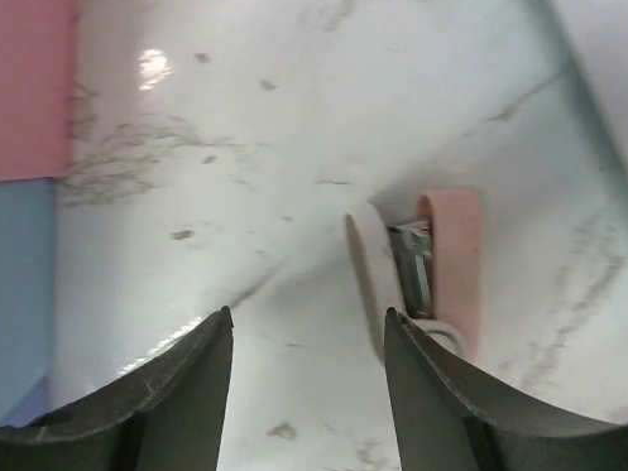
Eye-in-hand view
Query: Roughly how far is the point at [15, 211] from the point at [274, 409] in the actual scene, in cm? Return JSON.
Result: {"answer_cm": 11.2}
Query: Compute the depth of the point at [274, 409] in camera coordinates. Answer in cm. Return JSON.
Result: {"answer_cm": 18.7}
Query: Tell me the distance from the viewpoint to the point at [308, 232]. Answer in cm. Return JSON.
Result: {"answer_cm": 17.7}
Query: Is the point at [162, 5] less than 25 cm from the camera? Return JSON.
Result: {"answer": true}
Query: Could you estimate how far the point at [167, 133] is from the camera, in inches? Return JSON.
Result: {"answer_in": 6.6}
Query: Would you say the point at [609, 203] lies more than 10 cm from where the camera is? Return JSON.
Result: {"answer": true}
